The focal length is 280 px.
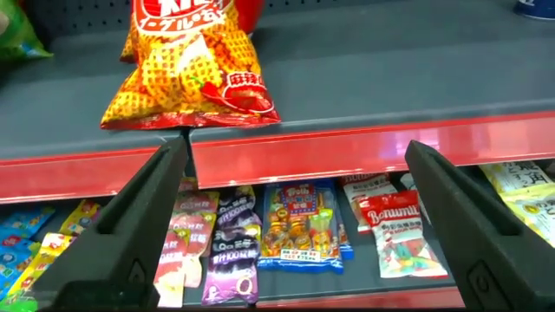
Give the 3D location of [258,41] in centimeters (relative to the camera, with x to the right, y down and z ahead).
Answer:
(-2.1, -15.6, 36.7)

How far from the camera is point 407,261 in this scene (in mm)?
521

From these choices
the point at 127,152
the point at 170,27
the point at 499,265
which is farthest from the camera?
the point at 127,152

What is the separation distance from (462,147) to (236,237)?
464 millimetres

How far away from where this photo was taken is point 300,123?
231mm

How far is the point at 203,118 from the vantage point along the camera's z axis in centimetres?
23.3

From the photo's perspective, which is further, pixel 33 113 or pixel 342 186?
pixel 342 186

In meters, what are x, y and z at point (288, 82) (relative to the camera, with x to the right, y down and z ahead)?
(0.013, -0.079, 0.283)

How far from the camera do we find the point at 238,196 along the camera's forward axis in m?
0.659

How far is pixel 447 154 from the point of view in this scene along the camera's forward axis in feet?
0.745

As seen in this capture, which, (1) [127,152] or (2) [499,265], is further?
(1) [127,152]

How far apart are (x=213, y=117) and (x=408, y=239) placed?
471 millimetres

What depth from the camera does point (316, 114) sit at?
237 millimetres

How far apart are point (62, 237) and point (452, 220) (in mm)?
758

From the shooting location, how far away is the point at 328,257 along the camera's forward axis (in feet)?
1.699

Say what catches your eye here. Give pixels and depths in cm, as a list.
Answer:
- red snack bag [192, 70]: 20.9 cm

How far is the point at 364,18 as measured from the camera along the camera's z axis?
1.282 ft

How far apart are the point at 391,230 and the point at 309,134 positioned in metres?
0.415
